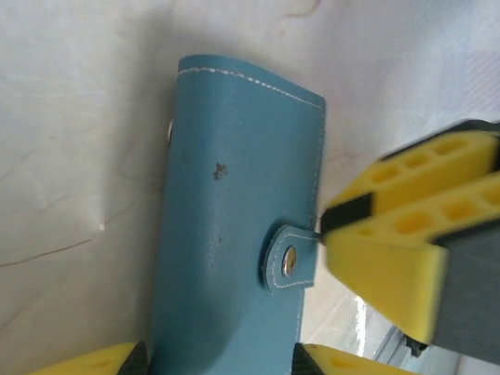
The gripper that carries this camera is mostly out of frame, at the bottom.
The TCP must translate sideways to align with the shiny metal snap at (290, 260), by 2.2 cm right.
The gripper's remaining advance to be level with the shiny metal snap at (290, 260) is 3.1 cm.
